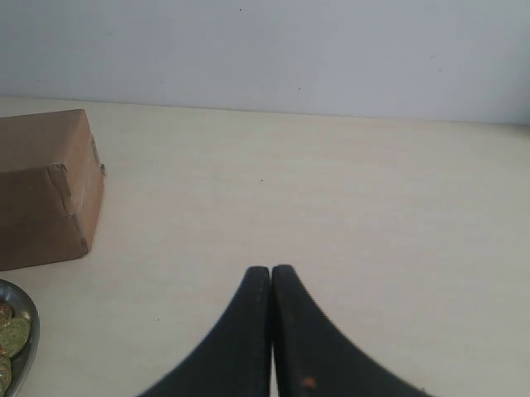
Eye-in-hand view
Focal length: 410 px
How much should the hand move up or down, in its own frame, to line up with the plate at (32, 318), in metres?
Answer:
down 0.141 m
How far must the end effector move forward until its tips are level with the plate at (32, 318), in metres?
Answer:
0.169 m
Which way is the box at (41, 186) from the fingertips, left or right, and how far, in metres?
Answer:
left 0.190 m
Identify whether the plate at (32, 318) is left or right of the gripper in the image.
Answer:
left
From the tips of the fingers, how far forward along the approach axis is the box at (41, 186), in metres?
Answer:
0.232 m
